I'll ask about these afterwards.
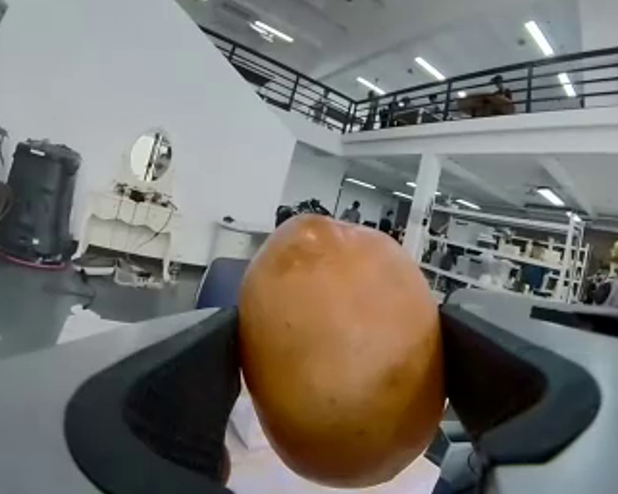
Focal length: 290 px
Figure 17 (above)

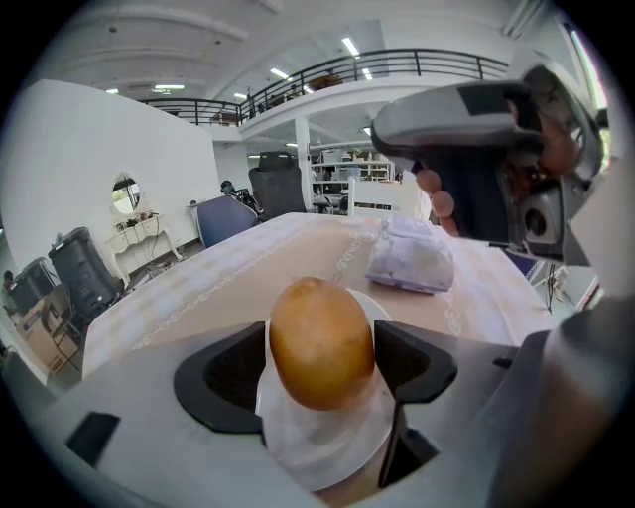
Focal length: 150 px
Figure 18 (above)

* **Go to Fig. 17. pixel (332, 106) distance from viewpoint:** 17.0 ft.
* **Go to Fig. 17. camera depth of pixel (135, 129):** 8.5 ft.
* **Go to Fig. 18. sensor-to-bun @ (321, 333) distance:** 0.2 ft.
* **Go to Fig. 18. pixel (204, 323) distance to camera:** 0.5 ft.
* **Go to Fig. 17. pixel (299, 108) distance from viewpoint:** 16.4 ft.
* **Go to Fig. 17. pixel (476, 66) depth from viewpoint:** 15.9 ft.
